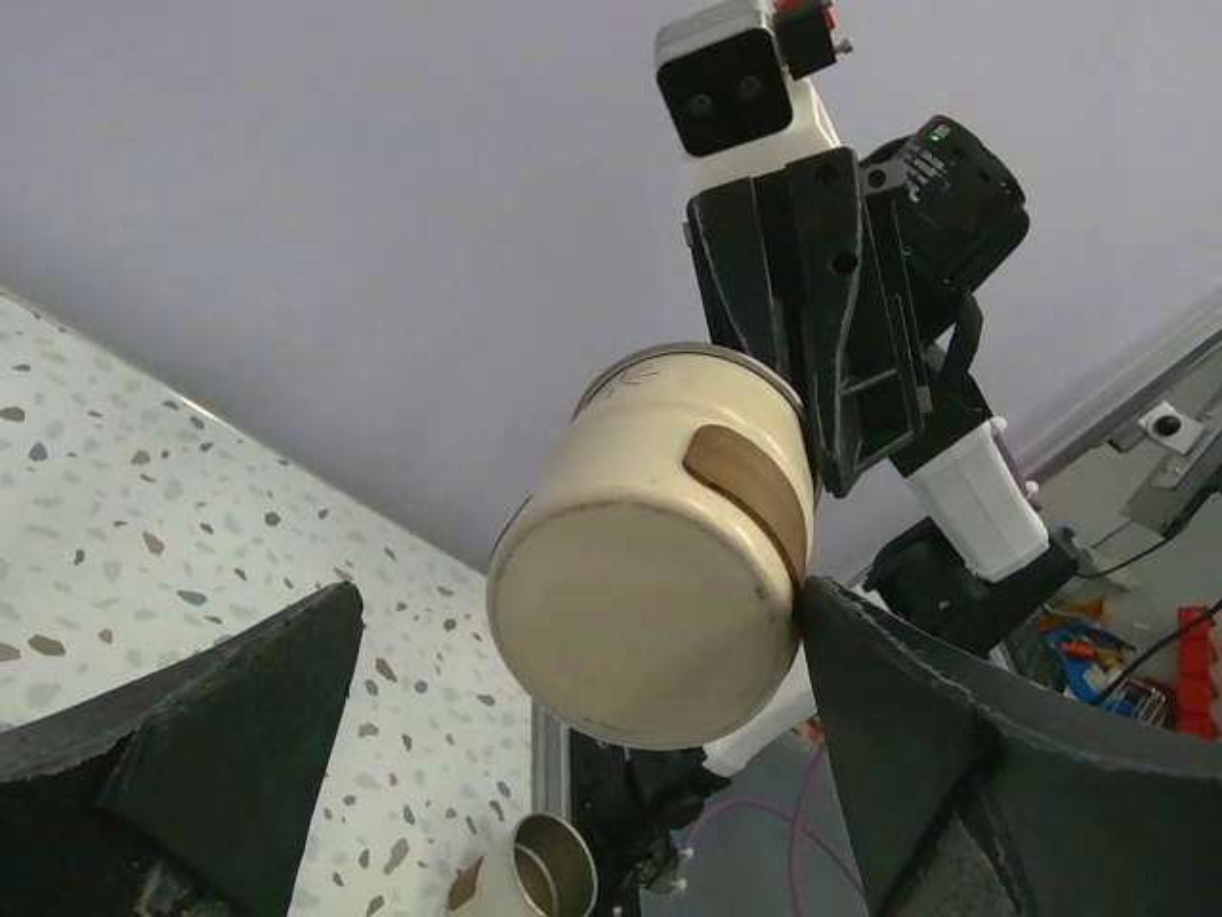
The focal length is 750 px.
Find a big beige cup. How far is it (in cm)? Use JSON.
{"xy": [646, 572], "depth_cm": 14.0}
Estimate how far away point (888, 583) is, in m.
0.576
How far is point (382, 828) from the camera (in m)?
0.539
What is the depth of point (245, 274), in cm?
69.4
